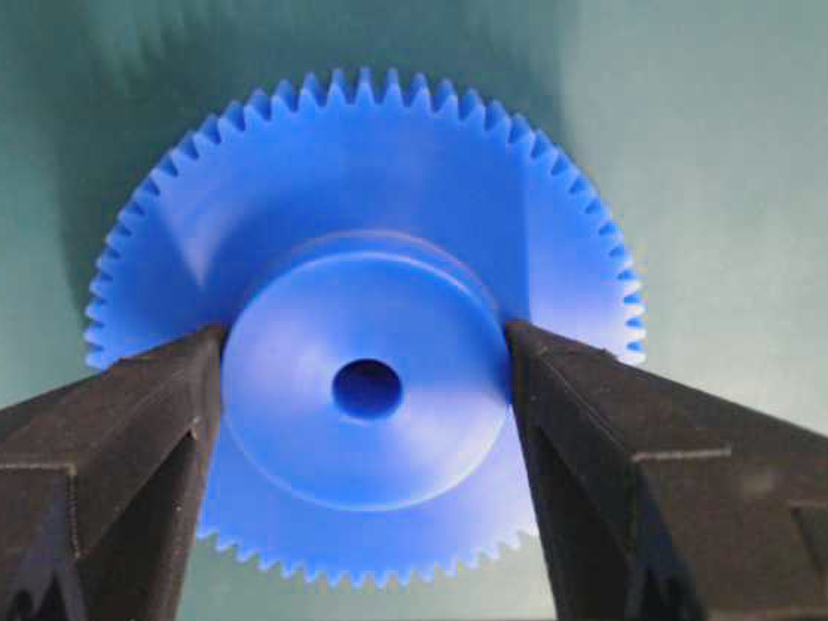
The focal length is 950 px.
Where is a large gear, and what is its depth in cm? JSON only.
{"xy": [366, 226], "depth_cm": 15.9}
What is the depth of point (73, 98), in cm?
16.8
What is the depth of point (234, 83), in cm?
16.8
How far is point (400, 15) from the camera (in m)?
0.164
